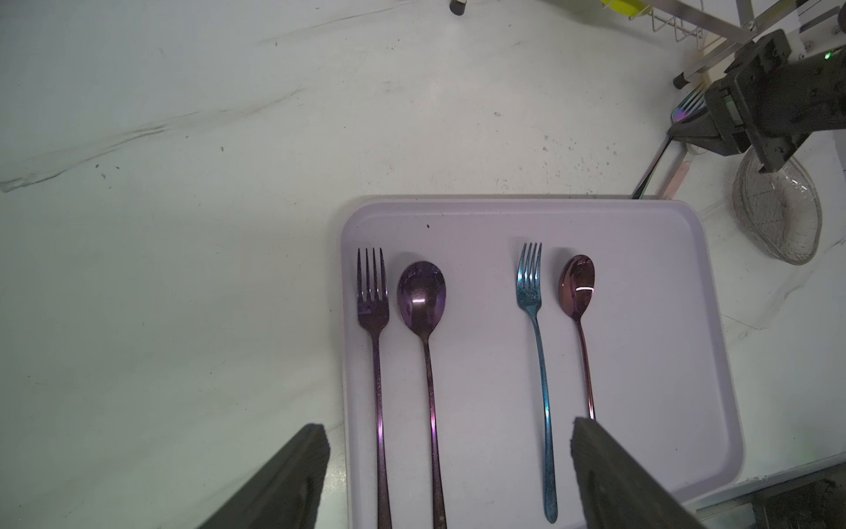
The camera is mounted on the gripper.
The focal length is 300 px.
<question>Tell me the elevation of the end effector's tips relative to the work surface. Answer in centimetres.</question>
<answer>approximately 14.0 cm</answer>
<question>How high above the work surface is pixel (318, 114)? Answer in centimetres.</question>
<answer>approximately 0.0 cm</answer>
